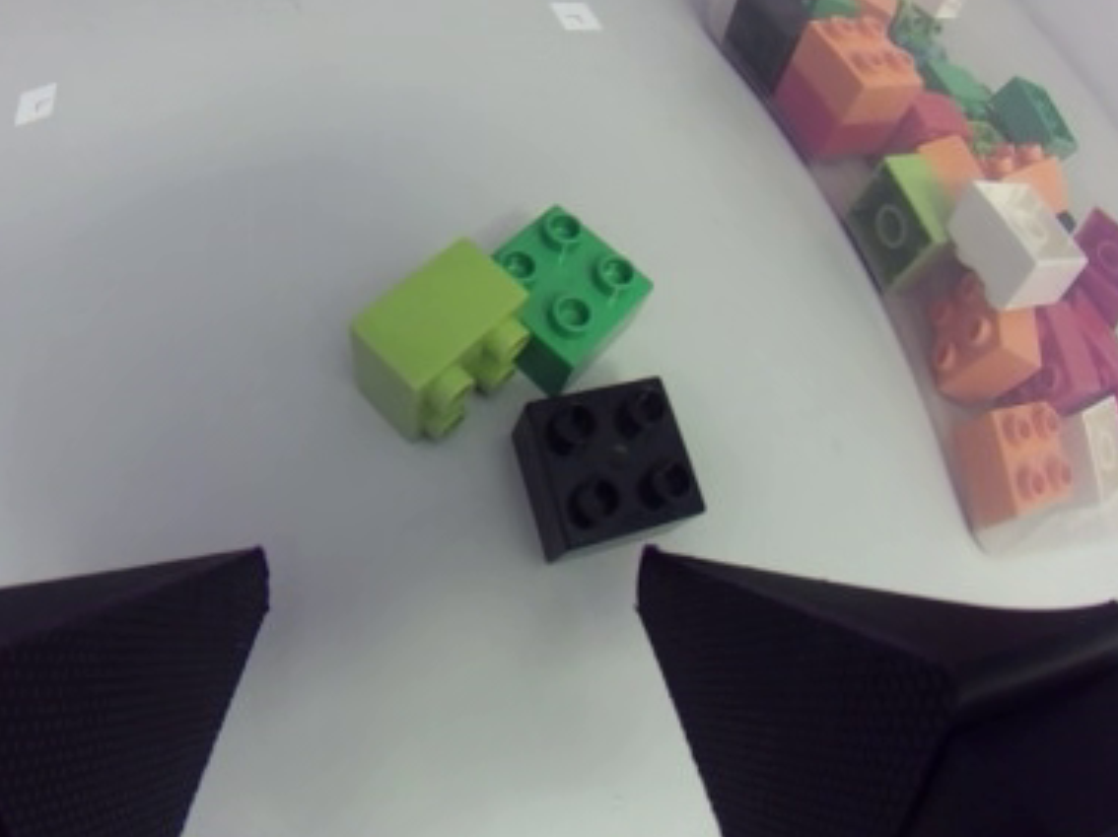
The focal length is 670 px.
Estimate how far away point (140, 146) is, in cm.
18.0
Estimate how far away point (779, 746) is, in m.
0.06
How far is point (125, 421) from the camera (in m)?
0.15
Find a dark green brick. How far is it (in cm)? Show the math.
Pixel: (572, 291)
Edge pixels: (497, 250), (607, 344)
Apparent size = sqrt((607 - 497)^2 + (344 - 250)^2) = 145 px
Real size ≈ 3.2 cm
Distance from the camera = focal length * real size / apparent size = 670 * 3.2 / 145 = 14.8 cm
